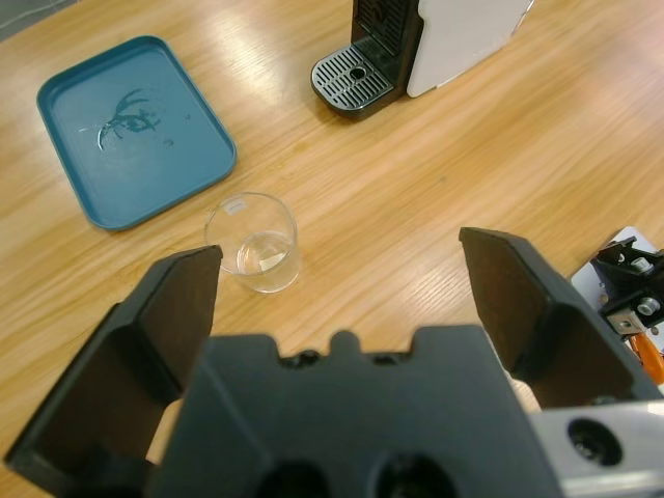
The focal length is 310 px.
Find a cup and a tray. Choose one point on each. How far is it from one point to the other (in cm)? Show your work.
Cup: pixel (252, 225), depth ~ 33.2 cm
Tray: pixel (139, 139), depth ~ 35.4 cm
Gap in the image plane ~ 17.2 cm
Depth gap = 35.4 - 33.2 = 2.2 cm
Distance = sqrt(gap in the image plane**2 + depth gap**2) = sqrt(17.2**2 + 2.2**2) = 17.3 cm
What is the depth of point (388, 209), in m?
0.34
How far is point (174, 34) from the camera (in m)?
0.40
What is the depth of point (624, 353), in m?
0.06
